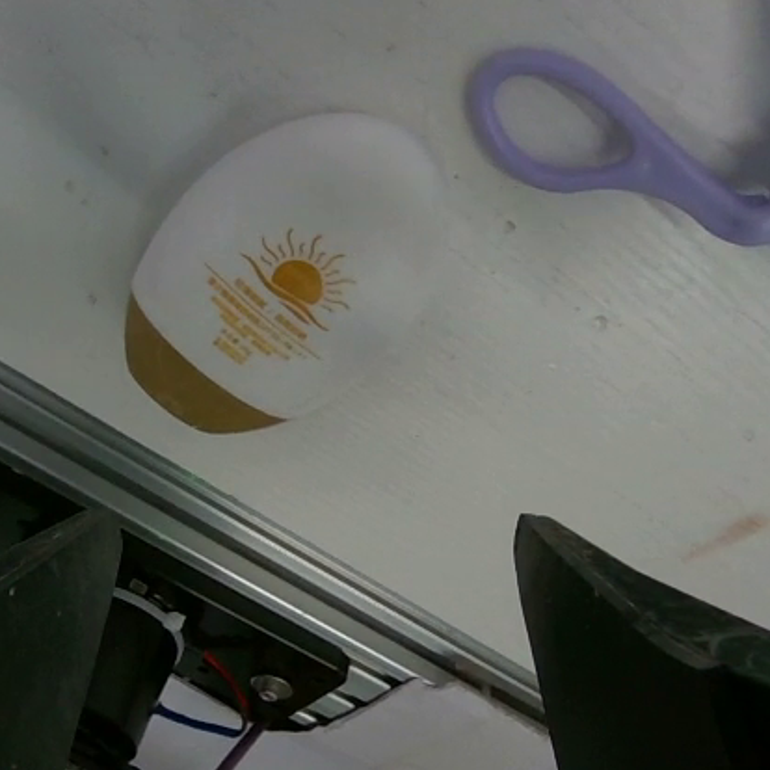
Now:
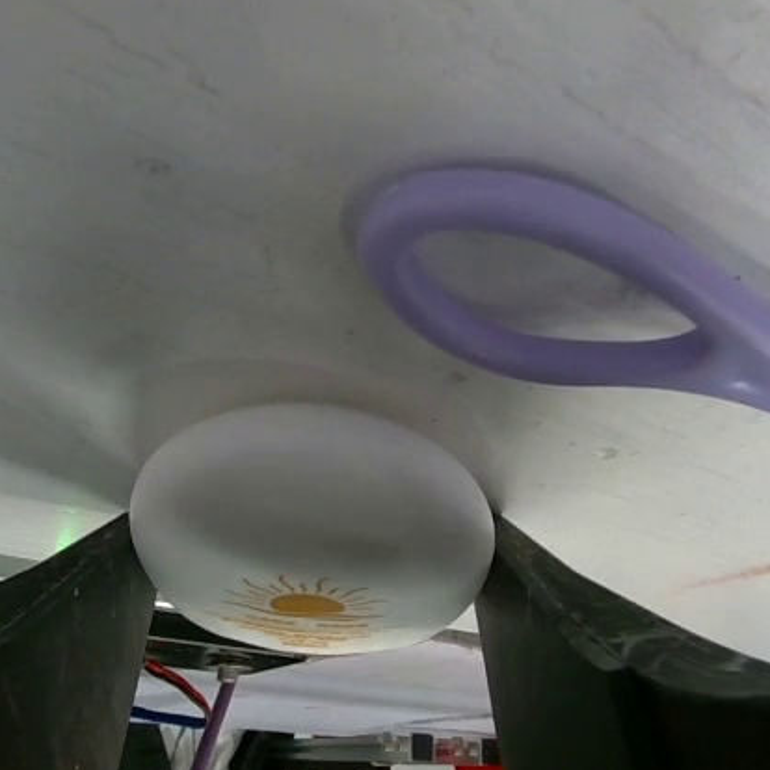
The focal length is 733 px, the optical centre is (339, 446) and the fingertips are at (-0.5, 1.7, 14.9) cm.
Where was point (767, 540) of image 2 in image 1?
[732, 470]
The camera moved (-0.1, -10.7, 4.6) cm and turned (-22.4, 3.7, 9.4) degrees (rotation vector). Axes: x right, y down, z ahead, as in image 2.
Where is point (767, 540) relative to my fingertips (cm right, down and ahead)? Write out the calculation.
Match in image 1: (732, 470)
Lens distortion: small
Without the rotation = (732, 470) rotated by (22.4, -3.7, -9.4) degrees = (677, 110)
Parallax in y = 110 − 540 = -430 px
Pixels from centre = 110 − 446 = -336 px
Depth = (focal length × move down − pixels from centre × move ahead) / parallax = (733 × (-10.7) − (-336) × 4.6) / (-430) = (-7843.1 − (-1545.6)) / (-430) = -6297.5 / (-430) = 14.6 cm
Right of the camera = (x − centre x) × depth / focal length = (767 − 339) × 14.6 / 733 = 8.5 cm
Down from the camera = (y − centre y) × depth / focal length = (540 − 446) × 14.6 / 733 = 1.9 cm
Offset = (right, down, depth) − fingertips = (8.5, 1.9, 14.6) − (-0.5, 1.7, 14.9) = (9.0, 0.2, -0.3) cm
Would closing now pinch that exact spot? no
